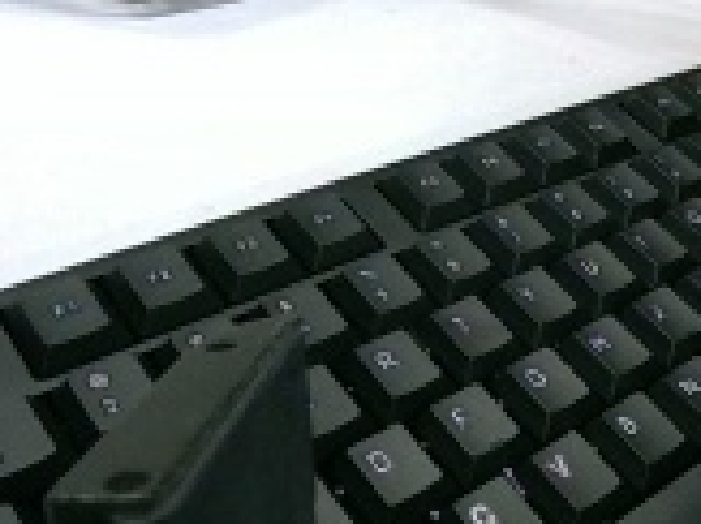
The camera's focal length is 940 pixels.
- dist the keys @ (x=488, y=418) to pixel (x=169, y=75) (cm): 16.0
- pixel (x=251, y=272) vs pixel (x=518, y=178) farther: pixel (x=518, y=178)
- pixel (x=53, y=435)/pixel (x=36, y=238) closer to camera: pixel (x=53, y=435)
- distance camera to the keys @ (x=488, y=418) (cm): 17.7
- closer to camera (pixel (x=453, y=453) vs pixel (x=169, y=75)): pixel (x=453, y=453)
- estimated depth of pixel (x=92, y=118) (cm): 26.9
